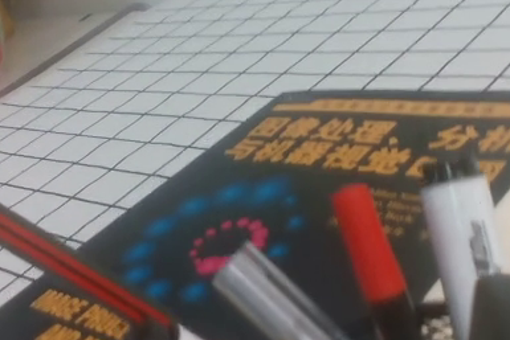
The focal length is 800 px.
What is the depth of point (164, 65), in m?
0.803
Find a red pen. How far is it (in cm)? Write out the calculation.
Position in the image: (378, 271)
Endpoints: (358, 280), (399, 264)
Apparent size = √((399 - 358)² + (280 - 264)²) = 44 px
True size ≈ 1.0 cm
Distance = focal length × true size / apparent size = 800 × 1.0 / 44 = 18.2 cm
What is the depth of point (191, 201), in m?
0.394
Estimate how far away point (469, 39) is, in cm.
61.0
